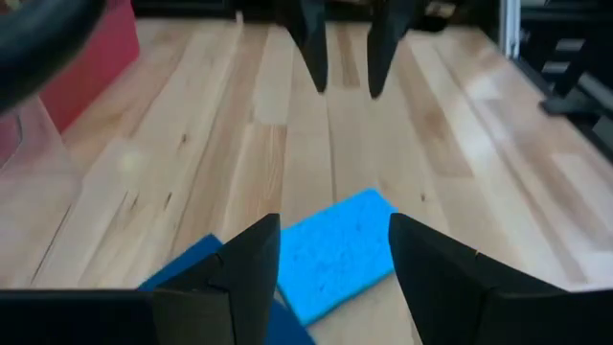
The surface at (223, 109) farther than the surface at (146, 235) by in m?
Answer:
0.11 metres
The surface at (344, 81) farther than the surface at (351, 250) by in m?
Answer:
0.18 metres
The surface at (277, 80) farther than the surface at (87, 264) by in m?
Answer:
0.18 metres
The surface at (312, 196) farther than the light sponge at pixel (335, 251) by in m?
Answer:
0.05 metres
